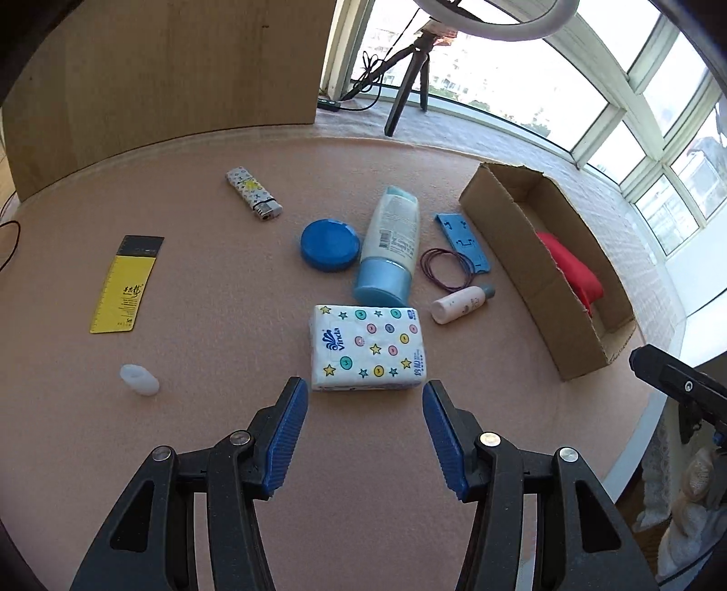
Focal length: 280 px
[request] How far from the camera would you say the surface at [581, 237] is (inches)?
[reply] about 12.1 inches
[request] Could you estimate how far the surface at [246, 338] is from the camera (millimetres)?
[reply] about 185 millimetres
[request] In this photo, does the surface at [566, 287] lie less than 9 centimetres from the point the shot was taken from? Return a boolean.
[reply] false
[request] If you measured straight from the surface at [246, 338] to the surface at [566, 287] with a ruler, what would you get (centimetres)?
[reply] about 27.9 centimetres
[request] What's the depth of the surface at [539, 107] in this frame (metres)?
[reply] about 0.521 metres
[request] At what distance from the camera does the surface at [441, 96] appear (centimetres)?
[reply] about 48.3 centimetres
